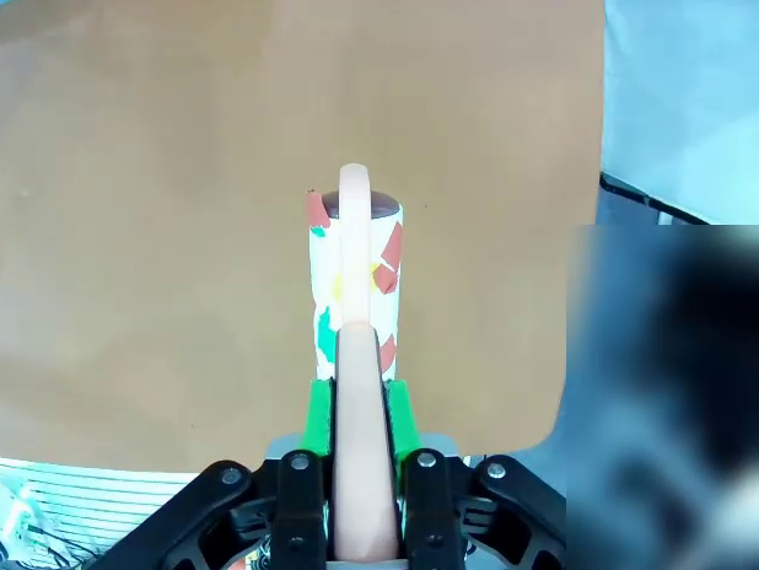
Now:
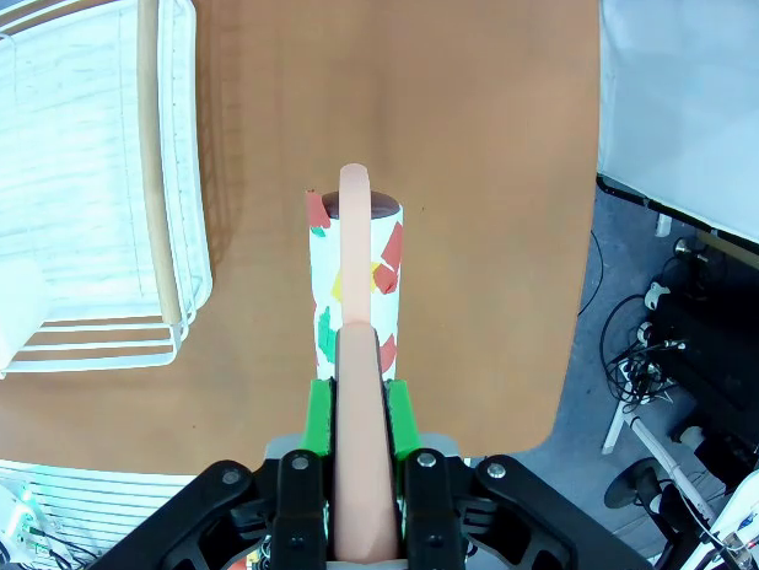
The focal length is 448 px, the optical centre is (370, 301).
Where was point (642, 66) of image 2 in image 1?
[644, 65]
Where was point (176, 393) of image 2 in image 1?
[174, 392]
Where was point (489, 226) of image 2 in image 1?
[489, 225]
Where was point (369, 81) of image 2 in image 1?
[369, 79]
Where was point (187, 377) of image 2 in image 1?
[185, 376]
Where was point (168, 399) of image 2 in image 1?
[167, 398]
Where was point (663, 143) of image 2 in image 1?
[665, 141]
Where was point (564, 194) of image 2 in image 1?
[565, 194]
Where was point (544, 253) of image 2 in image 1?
[545, 253]
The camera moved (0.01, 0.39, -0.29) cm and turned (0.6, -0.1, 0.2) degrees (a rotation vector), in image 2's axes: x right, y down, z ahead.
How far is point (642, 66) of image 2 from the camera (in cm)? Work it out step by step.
In image 1: (644, 65)
Lens distortion: too large to triangulate
Depth ≈ 68.7 cm
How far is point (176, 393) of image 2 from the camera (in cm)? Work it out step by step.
In image 1: (174, 392)
Lens distortion: too large to triangulate
Depth ≈ 47.5 cm
